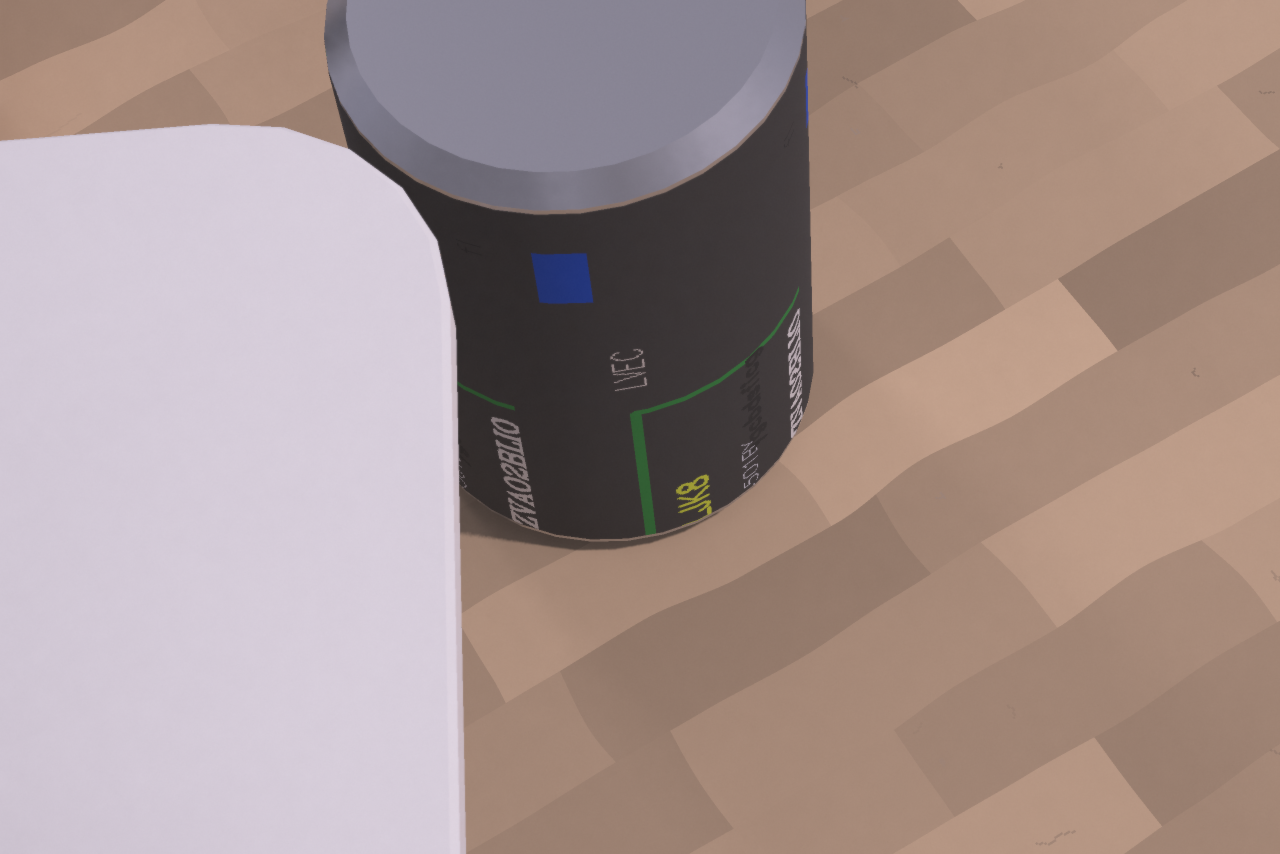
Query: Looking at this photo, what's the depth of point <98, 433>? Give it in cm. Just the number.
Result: 33.3
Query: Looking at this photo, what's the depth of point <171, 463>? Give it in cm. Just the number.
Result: 33.0
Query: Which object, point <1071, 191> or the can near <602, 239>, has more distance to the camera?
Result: point <1071, 191>
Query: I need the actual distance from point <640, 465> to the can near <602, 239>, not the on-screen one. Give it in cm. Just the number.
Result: 6.8
